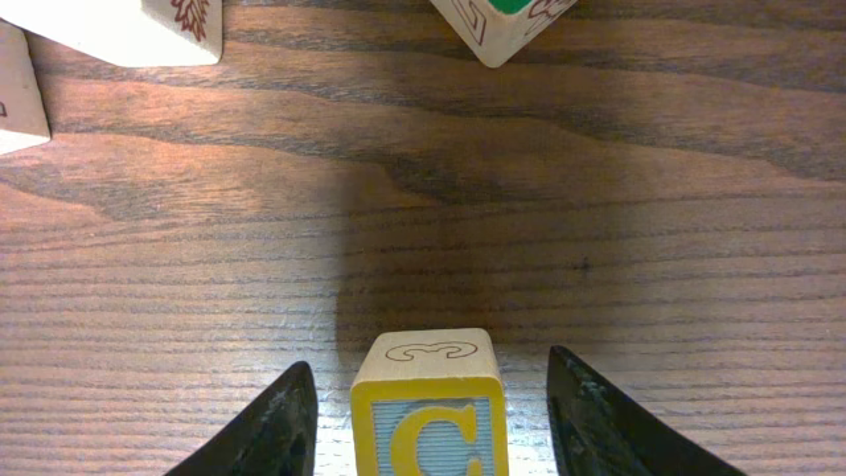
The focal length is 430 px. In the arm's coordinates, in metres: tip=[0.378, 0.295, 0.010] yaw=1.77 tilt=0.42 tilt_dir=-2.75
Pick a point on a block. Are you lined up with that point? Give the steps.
Block: pixel (427, 401)
Where the gripper would land: (417, 393)
Gap right in the picture ≈ 0.003 m
Gap up in the picture ≈ 0.005 m
Picture right, in the arm's axes = (cos(yaw), sin(yaw)) = (cos(1.77), sin(1.77)) = (-0.198, 0.980)
Picture up, in the arm's axes = (-sin(yaw), cos(yaw)) = (-0.980, -0.198)
Move = gap right × picture right + gap up × picture up = 0.003 × (-0.198, 0.980) + 0.005 × (-0.980, -0.198) = (-0.005, 0.002) m
Goal = tip + move = (0.378, 0.295) + (-0.005, 0.002) = (0.373, 0.297) m
Distance to move = √((-0.005)² + 0.002²) = 0.005 m
Lined up (within 0.02 m)? 0.005 < 0.02, so yes
